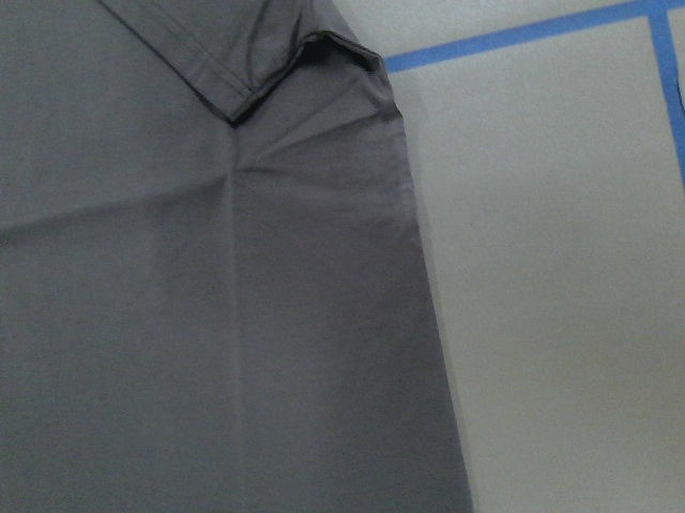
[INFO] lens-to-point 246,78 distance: 29.9 cm
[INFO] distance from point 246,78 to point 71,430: 24.4 cm
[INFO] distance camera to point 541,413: 26.4 cm
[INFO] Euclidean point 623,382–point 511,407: 5.9 cm
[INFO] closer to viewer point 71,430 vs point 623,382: point 623,382
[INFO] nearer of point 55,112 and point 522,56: point 522,56
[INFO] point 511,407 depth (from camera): 26.7 cm
